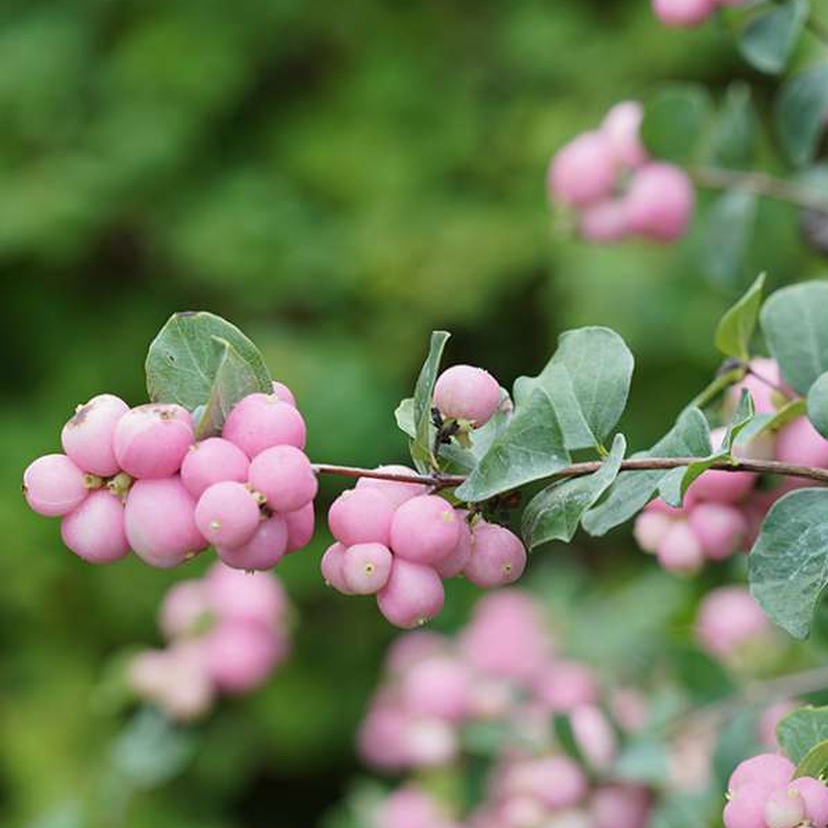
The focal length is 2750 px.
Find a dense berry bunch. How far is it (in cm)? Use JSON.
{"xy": [180, 483], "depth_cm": 33.5}
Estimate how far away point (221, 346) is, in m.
0.339
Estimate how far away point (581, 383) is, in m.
0.355
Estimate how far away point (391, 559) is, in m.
0.339
